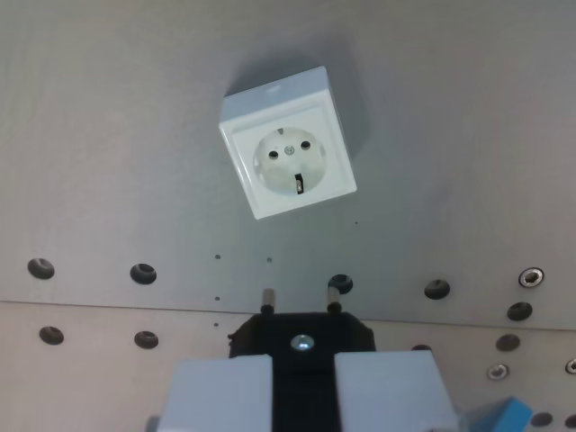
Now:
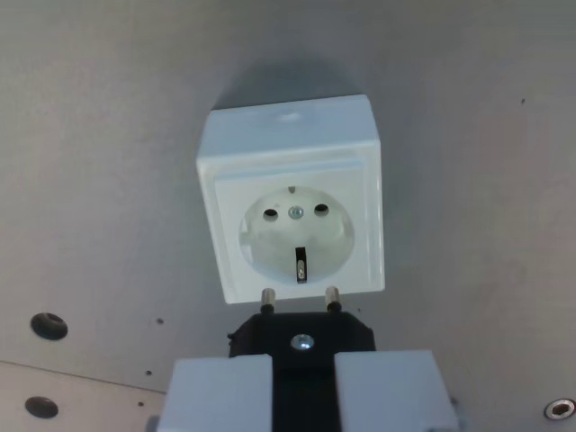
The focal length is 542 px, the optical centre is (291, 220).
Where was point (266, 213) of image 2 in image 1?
[271, 155]
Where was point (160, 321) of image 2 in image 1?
[217, 257]
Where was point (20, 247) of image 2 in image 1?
[115, 217]
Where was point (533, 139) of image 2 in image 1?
[446, 72]
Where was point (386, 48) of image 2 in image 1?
[329, 31]
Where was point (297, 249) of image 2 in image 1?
[296, 175]
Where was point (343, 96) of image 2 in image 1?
[308, 69]
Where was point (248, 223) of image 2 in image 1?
[259, 161]
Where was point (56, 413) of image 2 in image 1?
[157, 343]
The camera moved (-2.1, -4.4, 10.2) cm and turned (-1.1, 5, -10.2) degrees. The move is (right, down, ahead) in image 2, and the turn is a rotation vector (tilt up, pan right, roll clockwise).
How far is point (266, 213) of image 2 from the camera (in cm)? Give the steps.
Same point in image 1: (271, 155)
Lens distortion: small
With the camera's turn undone = (271, 155) rotated by (1.1, -5, 10.2) degrees = (236, 137)
Disparity in y = 137 - 213 = -76 px
Pixels from centre = 137 - 220 = -83 px
Depth = (focal length · move down - pixels from centre · move ahead) / disparity = (542 · (-4.4) - (-83) · 10.2) / (-76) = (-2384.8 - (-846.6)) / (-76) = -1538.2 / (-76) = 20.2 cm
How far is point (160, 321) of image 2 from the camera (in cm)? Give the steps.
Same point in image 1: (217, 257)
Lens distortion: small
With the camera's turn undone = (217, 257) rotated by (1.1, -5, 10.2) degrees = (164, 229)
Disparity in y = 229 - 321 = -92 px
Pixels from centre = 229 - 220 = 9 px
Depth = (focal length · move down - pixels from centre · move ahead) / disparity = (542 · (-4.4) - 9 · 10.2) / (-92) = (-2384.8 - 91.8) / (-92) = -2476.6 / (-92) = 26.9 cm
